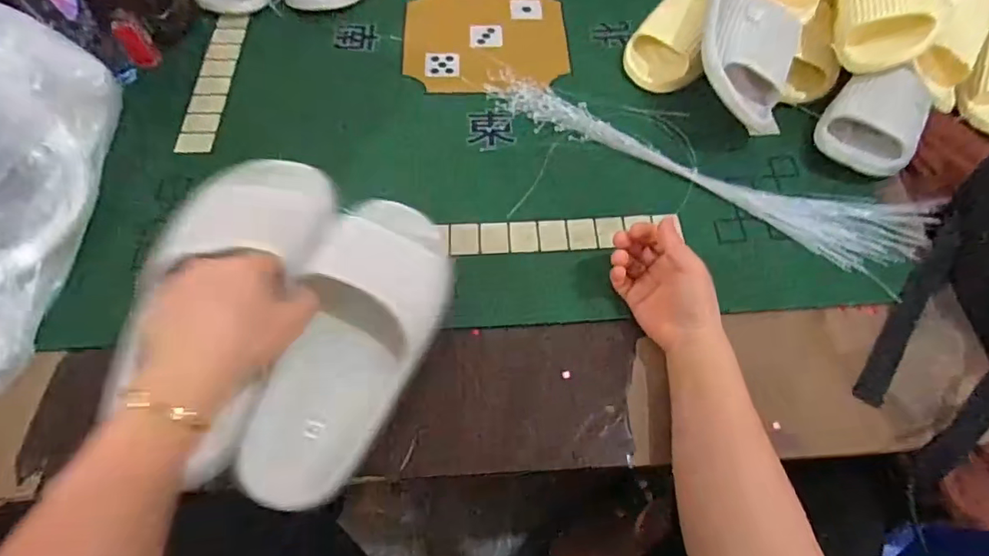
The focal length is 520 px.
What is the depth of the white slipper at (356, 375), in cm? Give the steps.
Edge pixels: (415, 209), (267, 507)
Physical size across the view: about 27.3 cm
Apparent size = sqrt((415 - 267)^2 + (507 - 209)^2) = 333 px
Distance = focal length * physical size / apparent size = 520 * 27.3 / 333 = 42.6 cm
